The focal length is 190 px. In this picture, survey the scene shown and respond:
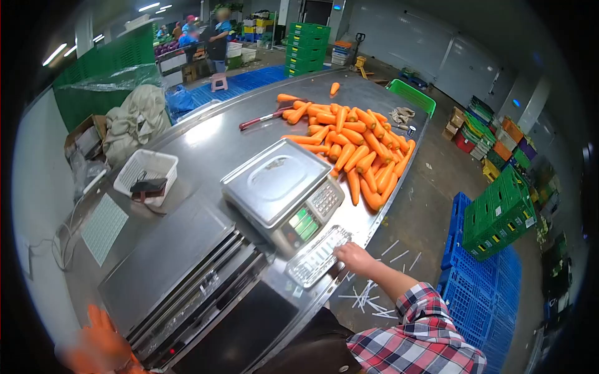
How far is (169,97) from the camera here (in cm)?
157.5

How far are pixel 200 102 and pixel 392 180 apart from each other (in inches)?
98.52

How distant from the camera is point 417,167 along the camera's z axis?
216.8cm

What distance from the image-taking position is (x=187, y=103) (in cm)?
202.3

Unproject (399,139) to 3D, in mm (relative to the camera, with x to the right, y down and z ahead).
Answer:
(545, -286, 948)

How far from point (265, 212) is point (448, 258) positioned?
1.785 m

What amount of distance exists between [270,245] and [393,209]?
1.571 metres

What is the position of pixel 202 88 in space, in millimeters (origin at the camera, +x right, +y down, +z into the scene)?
(-1582, -1623, 2430)

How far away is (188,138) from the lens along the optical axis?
2.882ft

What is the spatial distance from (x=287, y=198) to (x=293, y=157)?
7.33 inches

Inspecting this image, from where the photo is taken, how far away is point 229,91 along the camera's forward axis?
241.3 centimetres

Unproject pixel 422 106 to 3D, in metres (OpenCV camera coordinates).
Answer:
(1.290, -0.899, 1.620)

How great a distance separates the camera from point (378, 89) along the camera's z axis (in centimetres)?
163.7

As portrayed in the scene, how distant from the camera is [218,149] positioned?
83.6cm

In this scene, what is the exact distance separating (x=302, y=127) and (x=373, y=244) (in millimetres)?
1098

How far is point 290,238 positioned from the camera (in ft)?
1.878

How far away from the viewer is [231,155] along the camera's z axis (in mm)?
823

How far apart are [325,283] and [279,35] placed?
252.61 inches
